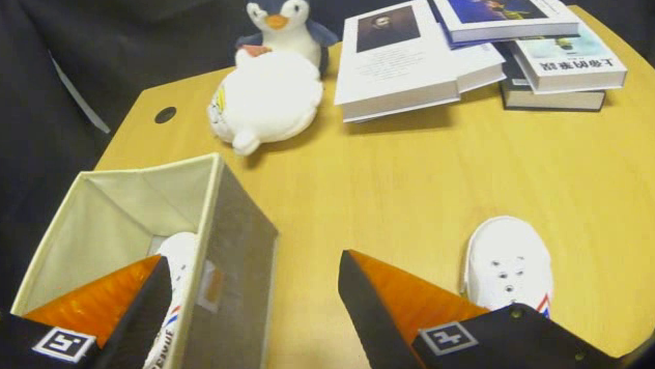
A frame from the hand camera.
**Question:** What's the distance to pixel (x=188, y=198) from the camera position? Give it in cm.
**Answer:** Approx. 33.1 centimetres.

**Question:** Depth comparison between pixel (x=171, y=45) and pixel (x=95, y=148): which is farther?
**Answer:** Pixel (x=95, y=148).

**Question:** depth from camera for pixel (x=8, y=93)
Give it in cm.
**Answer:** Approx. 58.7 centimetres.

